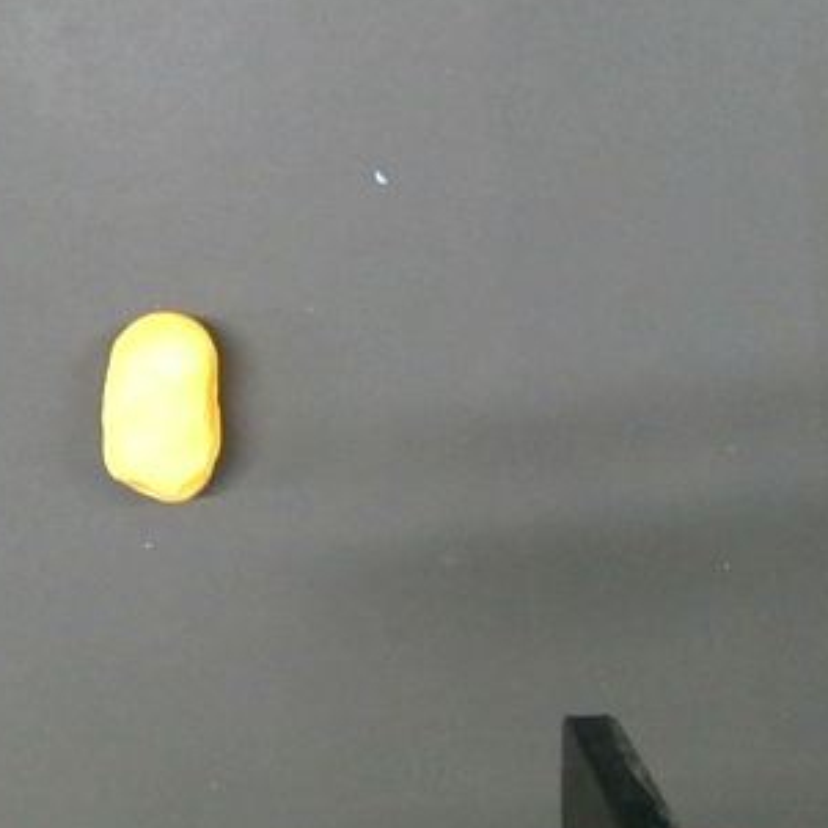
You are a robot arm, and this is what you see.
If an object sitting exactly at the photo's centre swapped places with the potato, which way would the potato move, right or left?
right

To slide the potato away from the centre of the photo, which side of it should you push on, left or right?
right

